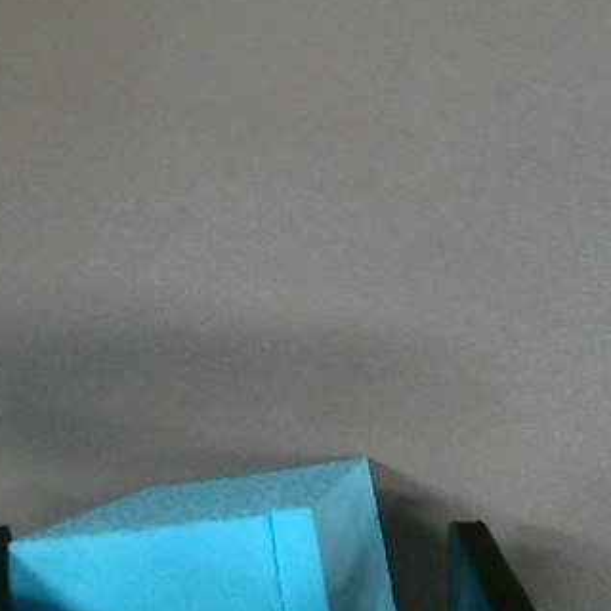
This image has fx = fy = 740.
### Can you tell me the distance from the gripper's fingers to the light blue block at x=220, y=598? No need to be exact.
about 4 cm

